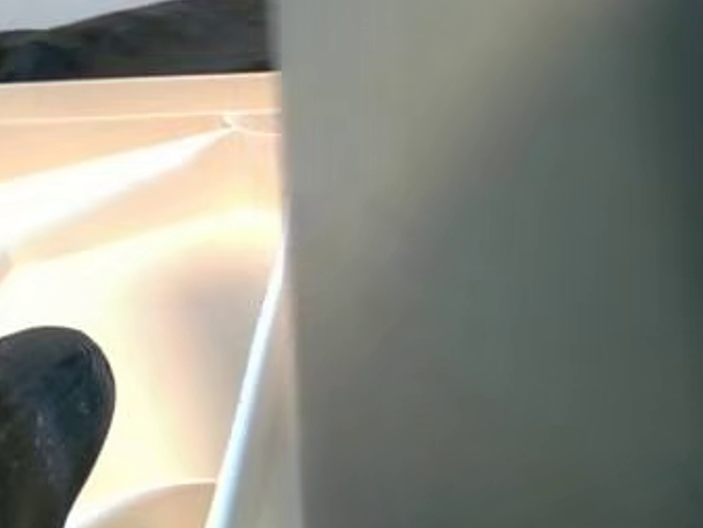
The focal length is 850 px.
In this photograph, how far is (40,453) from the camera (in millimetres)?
73

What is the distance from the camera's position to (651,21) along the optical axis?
0.10 meters

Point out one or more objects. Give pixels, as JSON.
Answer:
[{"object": "leg", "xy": [595, 284]}]

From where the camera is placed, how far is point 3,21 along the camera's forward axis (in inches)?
25.19

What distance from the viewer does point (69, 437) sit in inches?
3.09

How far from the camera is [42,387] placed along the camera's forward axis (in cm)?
7.7
